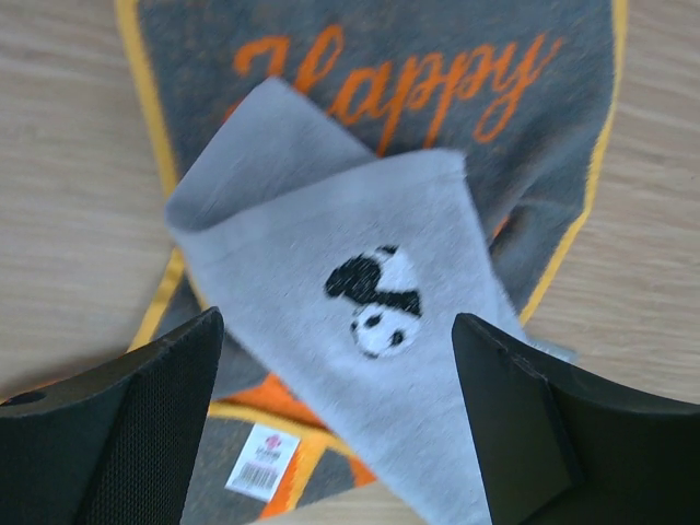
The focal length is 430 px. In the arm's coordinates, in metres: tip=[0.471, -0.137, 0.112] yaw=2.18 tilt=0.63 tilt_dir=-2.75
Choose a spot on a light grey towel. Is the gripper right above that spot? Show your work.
Light grey towel: at (341, 279)
Spot straight below the gripper: (320, 265)
Gap right in the image ≈ 0.011 m
Gap up in the image ≈ -0.008 m
Image right, in the arm's axes = (cos(yaw), sin(yaw)) = (cos(2.18), sin(2.18)) = (-0.572, 0.820)
Image up, in the arm's axes = (-sin(yaw), cos(yaw)) = (-0.820, -0.572)
Move = gap right × image right + gap up × image up = 0.011 × (-0.572, 0.820) + (-0.008) × (-0.820, -0.572) = (0.000, 0.014) m
New position = tip + move = (0.471, -0.137) + (0.000, 0.014) = (0.471, -0.123) m
Length of the move = √(0.000² + 0.014²) = 0.014 m
Lined up (within 0.02 m)? 0.014 < 0.02, so yes
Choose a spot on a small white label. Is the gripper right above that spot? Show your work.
Small white label: at (260, 465)
Spot straight below the gripper: (320, 265)
Gap right in the image ≈ -0.036 m
Gap up in the image ≈ -0.136 m
Image right, in the arm's axes = (cos(yaw), sin(yaw)) = (cos(2.18), sin(2.18)) = (-0.572, 0.820)
Image up, in the arm's axes = (-sin(yaw), cos(yaw)) = (-0.820, -0.572)
Move = gap right × image right + gap up × image up = -0.036 × (-0.572, 0.820) + (-0.136) × (-0.820, -0.572) = (0.132, 0.048) m
New position = tip + move = (0.471, -0.137) + (0.132, 0.048) = (0.603, -0.089) m
Length of the move = √(0.132² + 0.048²) = 0.140 m
Lined up (within 0.02 m)? 0.140 ≥ 0.02, so no
